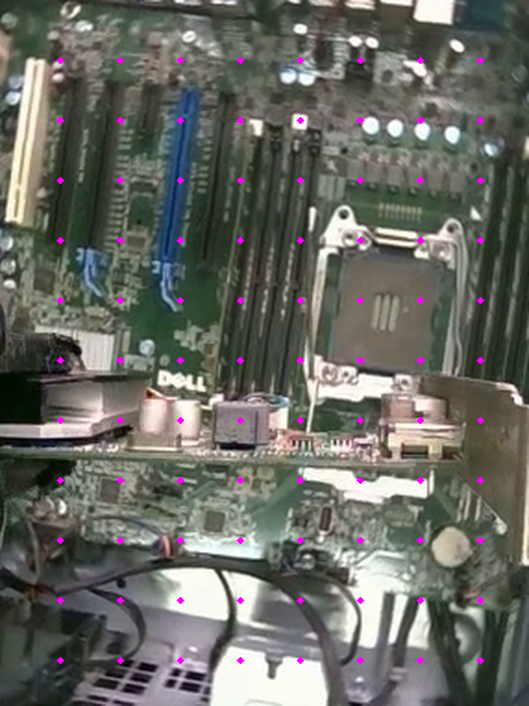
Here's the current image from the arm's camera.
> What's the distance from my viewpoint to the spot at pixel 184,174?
Its depth is about 381 millimeters.
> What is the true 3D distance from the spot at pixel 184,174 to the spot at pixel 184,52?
About 66 millimeters.
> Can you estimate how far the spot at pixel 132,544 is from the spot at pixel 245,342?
~123 millimeters
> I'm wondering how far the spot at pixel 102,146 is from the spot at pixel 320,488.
About 211 millimeters.
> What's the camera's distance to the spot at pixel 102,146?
Depth: 388 millimeters.
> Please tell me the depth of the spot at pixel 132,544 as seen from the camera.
I'd say 385 millimeters.
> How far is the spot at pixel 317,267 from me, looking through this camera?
It's roughly 376 millimeters from the lens.
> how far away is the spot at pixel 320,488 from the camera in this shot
It's roughly 350 millimeters from the lens.
